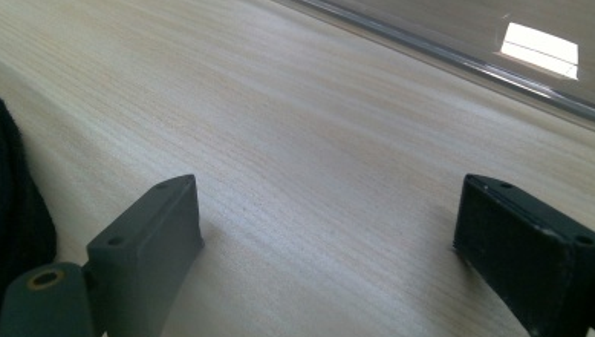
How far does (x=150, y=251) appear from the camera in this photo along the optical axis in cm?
6.4

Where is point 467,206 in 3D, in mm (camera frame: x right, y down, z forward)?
(43, 9, 83)

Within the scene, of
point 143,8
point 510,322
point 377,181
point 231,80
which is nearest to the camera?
point 510,322

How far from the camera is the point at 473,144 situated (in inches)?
4.60

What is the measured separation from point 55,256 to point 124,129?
0.048m

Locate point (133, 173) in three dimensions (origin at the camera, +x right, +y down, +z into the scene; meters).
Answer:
(-0.056, 0.002, 0.114)

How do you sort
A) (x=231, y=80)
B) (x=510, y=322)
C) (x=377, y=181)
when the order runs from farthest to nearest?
1. (x=231, y=80)
2. (x=377, y=181)
3. (x=510, y=322)

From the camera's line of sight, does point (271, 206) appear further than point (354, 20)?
No

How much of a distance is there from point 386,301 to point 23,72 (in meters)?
0.165

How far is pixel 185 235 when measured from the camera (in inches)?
3.18

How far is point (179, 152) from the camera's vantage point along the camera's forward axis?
0.118m

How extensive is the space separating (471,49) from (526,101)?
0.104 feet

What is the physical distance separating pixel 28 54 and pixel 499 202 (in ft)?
0.606

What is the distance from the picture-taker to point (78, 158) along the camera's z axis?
0.117 meters

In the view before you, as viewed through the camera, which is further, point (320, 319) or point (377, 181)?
point (377, 181)

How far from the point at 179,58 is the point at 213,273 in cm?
9.2

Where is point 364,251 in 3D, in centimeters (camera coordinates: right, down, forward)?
(2.0, 2.5, 10.0)

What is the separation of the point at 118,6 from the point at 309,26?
0.092m

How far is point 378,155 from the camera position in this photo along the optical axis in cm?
11.6

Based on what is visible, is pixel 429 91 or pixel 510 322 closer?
pixel 510 322

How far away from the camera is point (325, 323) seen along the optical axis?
0.295 feet

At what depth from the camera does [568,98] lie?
4.95 inches

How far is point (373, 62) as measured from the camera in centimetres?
13.7
